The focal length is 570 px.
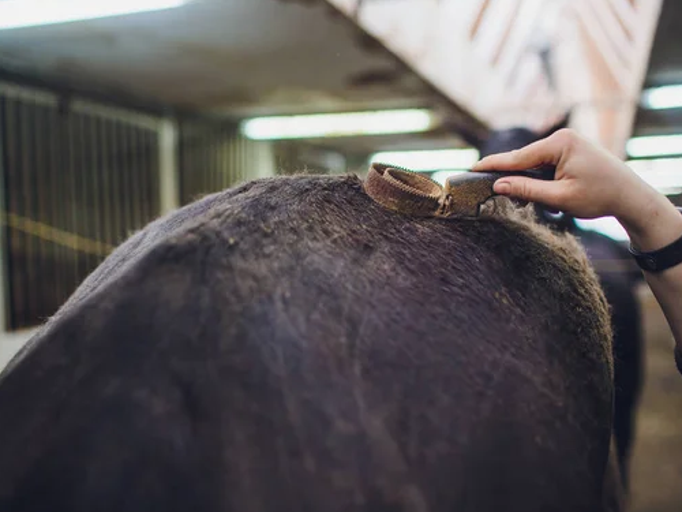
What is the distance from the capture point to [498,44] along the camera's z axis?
671 centimetres

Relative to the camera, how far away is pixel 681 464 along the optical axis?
541cm

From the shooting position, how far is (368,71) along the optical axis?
16.5 ft

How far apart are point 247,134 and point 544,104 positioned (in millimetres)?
3869

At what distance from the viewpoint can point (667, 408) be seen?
7118 millimetres

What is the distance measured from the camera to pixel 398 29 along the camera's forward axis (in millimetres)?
4289

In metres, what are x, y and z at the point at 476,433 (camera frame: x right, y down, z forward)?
(0.18, 0.24, 0.78)

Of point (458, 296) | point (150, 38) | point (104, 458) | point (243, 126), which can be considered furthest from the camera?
point (243, 126)

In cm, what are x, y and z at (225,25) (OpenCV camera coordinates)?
(-79, -157, 391)

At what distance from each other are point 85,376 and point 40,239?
5.01 m

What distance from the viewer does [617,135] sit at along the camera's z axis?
694cm

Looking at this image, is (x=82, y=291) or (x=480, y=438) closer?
(x=480, y=438)

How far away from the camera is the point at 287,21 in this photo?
3.82 metres

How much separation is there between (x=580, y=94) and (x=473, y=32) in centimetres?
179

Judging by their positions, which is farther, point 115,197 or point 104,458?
point 115,197

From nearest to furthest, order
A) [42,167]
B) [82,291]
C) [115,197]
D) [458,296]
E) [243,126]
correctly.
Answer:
[458,296], [82,291], [42,167], [115,197], [243,126]

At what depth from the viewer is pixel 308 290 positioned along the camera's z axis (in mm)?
805

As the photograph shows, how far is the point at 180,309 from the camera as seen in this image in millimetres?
743

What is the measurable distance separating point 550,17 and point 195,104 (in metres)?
4.70

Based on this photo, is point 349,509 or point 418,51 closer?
point 349,509

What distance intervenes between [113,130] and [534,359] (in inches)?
237

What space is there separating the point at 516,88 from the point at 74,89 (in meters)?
5.49

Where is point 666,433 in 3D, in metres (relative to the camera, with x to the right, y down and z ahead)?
(3.53, 1.93, 6.29)
